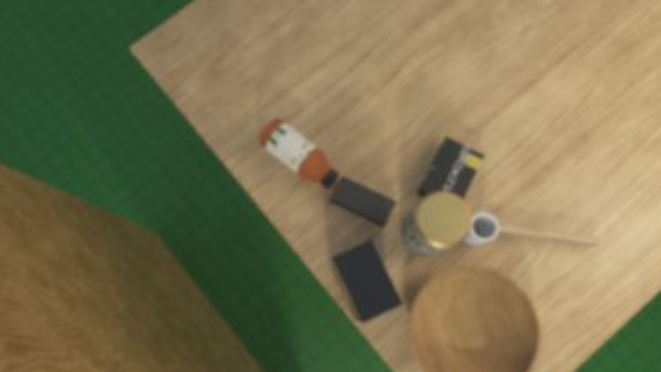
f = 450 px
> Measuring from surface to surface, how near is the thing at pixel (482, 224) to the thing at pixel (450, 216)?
0.4 inches
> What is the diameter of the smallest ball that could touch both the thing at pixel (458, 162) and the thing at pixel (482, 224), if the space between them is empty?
0.8 inches
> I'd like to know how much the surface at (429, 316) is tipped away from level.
33 deg
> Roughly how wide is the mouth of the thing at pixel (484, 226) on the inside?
1.3 inches
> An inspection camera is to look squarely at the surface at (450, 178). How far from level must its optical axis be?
90 deg
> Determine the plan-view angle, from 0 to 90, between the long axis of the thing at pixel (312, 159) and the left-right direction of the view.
39 deg
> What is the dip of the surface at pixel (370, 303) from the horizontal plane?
0 deg
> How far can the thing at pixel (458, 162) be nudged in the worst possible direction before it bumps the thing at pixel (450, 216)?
0.4 inches
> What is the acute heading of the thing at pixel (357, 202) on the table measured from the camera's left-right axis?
26 deg
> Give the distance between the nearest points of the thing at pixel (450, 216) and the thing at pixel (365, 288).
2.5 inches
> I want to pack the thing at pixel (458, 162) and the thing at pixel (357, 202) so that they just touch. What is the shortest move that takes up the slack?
1.5 inches
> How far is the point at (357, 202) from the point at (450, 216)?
5.7 inches
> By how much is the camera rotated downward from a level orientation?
75 deg
